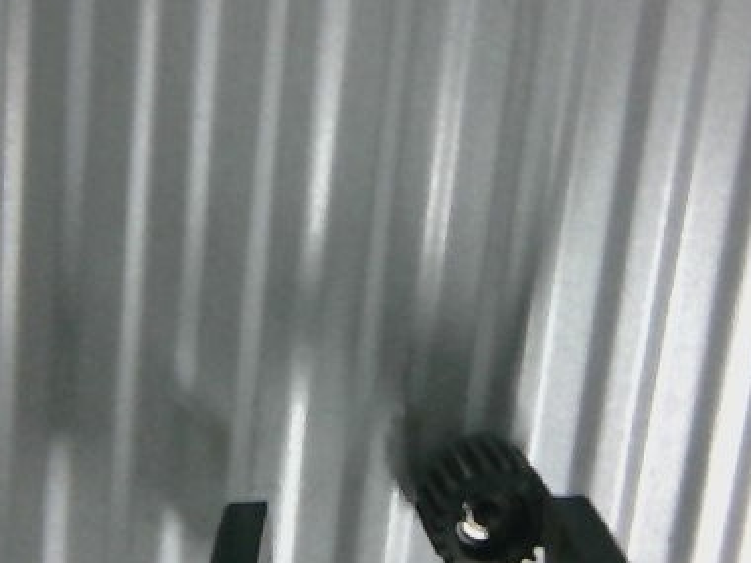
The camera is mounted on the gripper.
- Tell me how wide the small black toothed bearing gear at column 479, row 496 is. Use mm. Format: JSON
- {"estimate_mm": 21}
